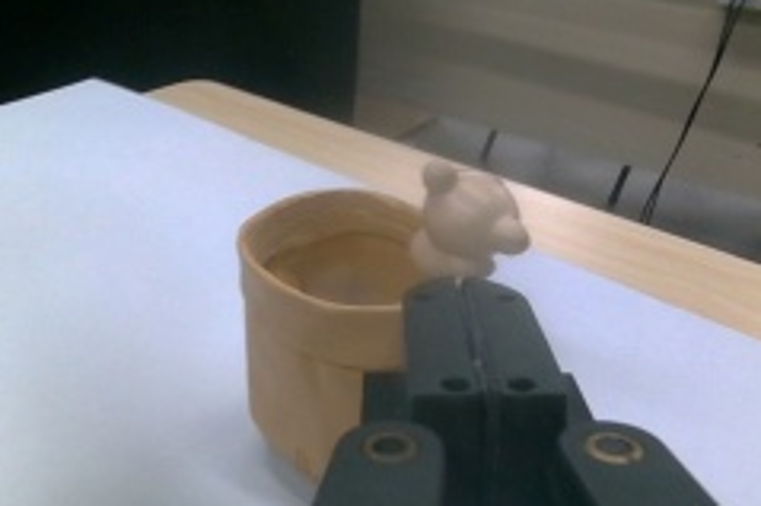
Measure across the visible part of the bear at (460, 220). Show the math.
Real size ≈ 2.9 cm
Opposite edges: (422, 215), (526, 230)
Apparent size = √((526 - 422)² + (230 - 215)²) = 105 px
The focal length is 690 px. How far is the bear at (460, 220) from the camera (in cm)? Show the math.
Depth = focal length · real size / apparent size = 690 · 2.9 / 105 = 19.1 cm
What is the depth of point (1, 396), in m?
0.261
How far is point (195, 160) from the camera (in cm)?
43.6
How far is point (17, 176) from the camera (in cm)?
41.8
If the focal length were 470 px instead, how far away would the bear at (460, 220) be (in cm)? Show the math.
Depth = focal length · real size / apparent size = 470 · 2.9 / 105 = 13.0 cm
